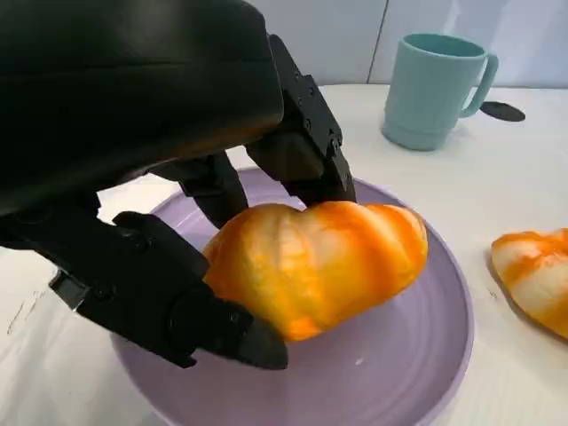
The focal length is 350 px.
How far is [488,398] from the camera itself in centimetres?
17.3

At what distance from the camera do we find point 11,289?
20.3cm

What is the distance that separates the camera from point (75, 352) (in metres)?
0.18

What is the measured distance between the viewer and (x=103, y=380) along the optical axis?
0.554 ft

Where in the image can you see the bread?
(319, 267)

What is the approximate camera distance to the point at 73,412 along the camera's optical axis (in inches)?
6.20

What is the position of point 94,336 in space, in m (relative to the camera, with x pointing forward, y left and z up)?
(0.184, 0.103, -0.065)

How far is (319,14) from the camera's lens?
399 mm

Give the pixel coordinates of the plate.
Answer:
[399,374]

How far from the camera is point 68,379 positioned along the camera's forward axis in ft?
0.55

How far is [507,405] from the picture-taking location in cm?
17.2
